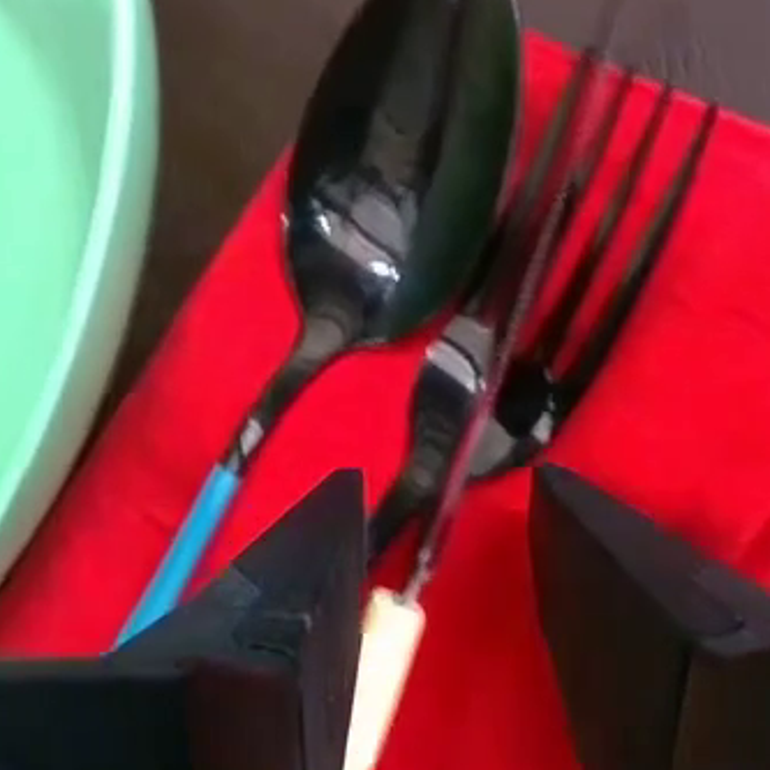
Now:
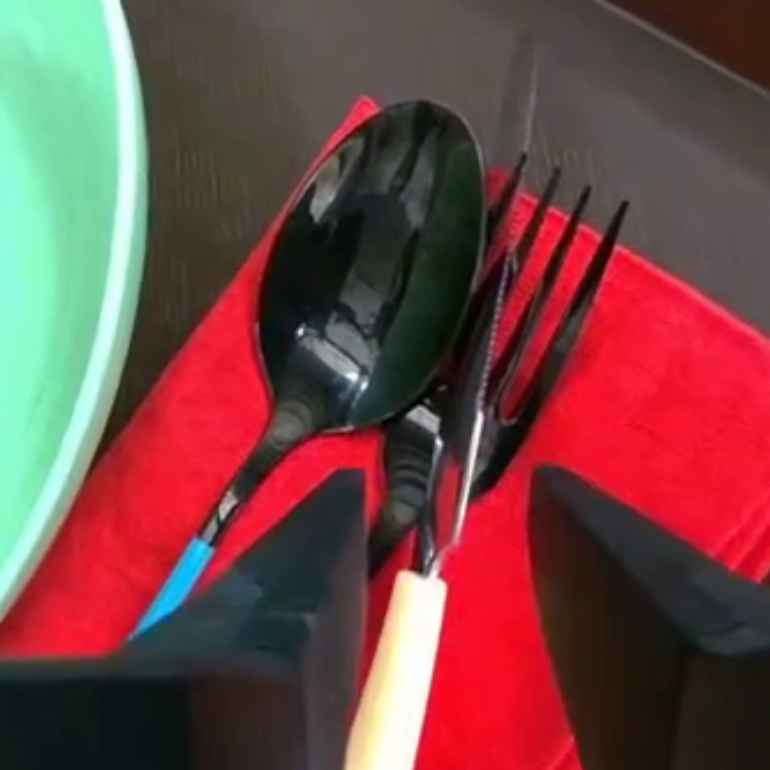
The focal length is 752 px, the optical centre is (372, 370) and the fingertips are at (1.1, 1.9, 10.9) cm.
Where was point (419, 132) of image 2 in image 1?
out of view
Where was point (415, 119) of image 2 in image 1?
out of view
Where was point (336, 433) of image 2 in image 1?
[370, 347]
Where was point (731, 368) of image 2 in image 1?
out of view
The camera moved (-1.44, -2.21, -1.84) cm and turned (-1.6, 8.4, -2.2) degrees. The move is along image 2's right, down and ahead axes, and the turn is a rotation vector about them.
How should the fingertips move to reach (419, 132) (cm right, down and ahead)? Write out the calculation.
Match in image 1: out of view, so can't triangulate
Depth by eye ~ 13.7 cm
Right of the camera = (x - centre x) * depth / focal length = (419 - 372) * 13.7 / 752 = 0.9 cm
Down from the camera = (y - centre y) * depth / focal length = (132 - 370) * 13.7 / 752 = -4.3 cm
From the fingertips = (right, down, depth) - fingertips = (0.9, -4.3, 13.7) - (1.1, 1.9, 10.9) = (-0.2, -6.2, 2.8) cm
Between the fingers? no
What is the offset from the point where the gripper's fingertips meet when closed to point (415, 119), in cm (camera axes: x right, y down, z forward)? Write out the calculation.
Match in image 1: out of view, so can't triangulate
Depth by eye ~ 13.8 cm
Right of the camera = (x - centre x) * depth / focal length = (415 - 372) * 13.8 / 752 = 0.8 cm
Down from the camera = (y - centre y) * depth / focal length = (119 - 370) * 13.8 / 752 = -4.6 cm
From the fingertips = (right, down, depth) - fingertips = (0.8, -4.6, 13.8) - (1.1, 1.9, 10.9) = (-0.3, -6.5, 2.9) cm
Between the fingers? no
